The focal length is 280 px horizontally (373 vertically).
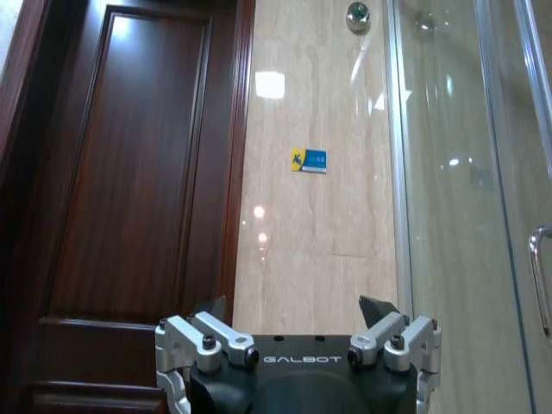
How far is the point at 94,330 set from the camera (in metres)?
0.814

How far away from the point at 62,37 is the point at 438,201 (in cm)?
134.6

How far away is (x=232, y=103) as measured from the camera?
2.995 ft

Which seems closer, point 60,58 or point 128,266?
point 128,266

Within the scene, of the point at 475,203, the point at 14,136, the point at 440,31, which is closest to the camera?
the point at 475,203

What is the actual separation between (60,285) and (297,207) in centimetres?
73.7

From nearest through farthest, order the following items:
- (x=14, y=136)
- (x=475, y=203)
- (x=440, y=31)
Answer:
1. (x=475, y=203)
2. (x=14, y=136)
3. (x=440, y=31)

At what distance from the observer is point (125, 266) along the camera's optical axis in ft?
2.840

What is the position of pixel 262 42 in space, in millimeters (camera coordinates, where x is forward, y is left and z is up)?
(956, 53, 432)

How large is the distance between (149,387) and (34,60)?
85.3 centimetres

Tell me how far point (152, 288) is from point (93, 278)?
0.181m

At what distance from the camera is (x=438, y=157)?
2.924 ft

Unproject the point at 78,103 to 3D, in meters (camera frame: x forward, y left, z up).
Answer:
(0.975, 0.698, 0.283)

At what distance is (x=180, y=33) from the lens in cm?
106.5

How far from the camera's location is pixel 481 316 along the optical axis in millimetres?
658

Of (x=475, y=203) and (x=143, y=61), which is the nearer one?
(x=475, y=203)

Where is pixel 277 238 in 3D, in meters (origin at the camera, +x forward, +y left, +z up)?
(0.813, 0.003, -0.059)

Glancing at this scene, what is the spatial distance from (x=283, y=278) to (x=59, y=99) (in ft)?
2.990

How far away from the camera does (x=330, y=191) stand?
86.8 cm

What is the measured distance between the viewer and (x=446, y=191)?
0.840 meters

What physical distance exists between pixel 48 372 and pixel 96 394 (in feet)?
0.479

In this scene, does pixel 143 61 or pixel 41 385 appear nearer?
pixel 41 385

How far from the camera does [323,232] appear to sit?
0.834 metres
